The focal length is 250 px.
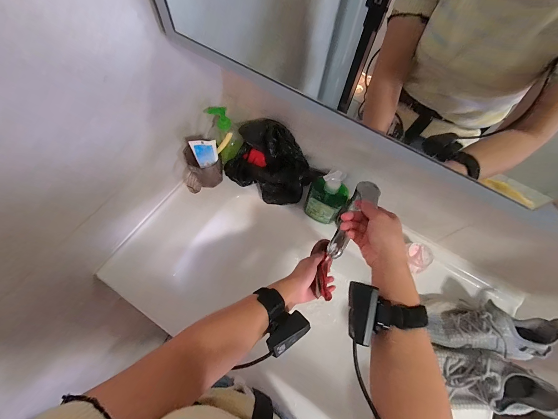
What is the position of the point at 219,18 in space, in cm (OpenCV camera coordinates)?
(-11.2, -35.6, 46.6)

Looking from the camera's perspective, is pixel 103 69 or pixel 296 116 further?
pixel 296 116

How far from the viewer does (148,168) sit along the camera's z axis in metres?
0.512

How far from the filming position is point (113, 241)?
21.03 inches

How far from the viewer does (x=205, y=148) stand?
1.687ft

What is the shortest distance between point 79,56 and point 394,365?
21.37 inches

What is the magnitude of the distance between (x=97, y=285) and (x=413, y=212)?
0.732m

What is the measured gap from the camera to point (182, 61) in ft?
1.441

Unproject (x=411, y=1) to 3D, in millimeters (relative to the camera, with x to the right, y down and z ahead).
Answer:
(262, -410, 492)

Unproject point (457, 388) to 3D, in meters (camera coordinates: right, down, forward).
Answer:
(0.319, 0.320, 0.448)

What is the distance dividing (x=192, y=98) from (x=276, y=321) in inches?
17.72

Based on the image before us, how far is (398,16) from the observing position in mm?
515

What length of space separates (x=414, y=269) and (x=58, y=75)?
67.2 centimetres

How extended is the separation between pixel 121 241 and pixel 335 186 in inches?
18.81

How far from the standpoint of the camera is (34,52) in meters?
0.276

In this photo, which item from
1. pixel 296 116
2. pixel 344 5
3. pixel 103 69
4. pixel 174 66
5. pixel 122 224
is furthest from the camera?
pixel 344 5

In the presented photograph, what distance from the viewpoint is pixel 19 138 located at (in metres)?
0.306

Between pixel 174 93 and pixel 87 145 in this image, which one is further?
pixel 174 93

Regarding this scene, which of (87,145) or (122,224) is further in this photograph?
(122,224)

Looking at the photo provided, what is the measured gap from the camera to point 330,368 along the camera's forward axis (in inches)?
22.90

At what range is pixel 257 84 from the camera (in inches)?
22.83

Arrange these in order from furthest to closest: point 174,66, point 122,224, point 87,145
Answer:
point 122,224
point 174,66
point 87,145

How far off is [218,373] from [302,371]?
1.132ft
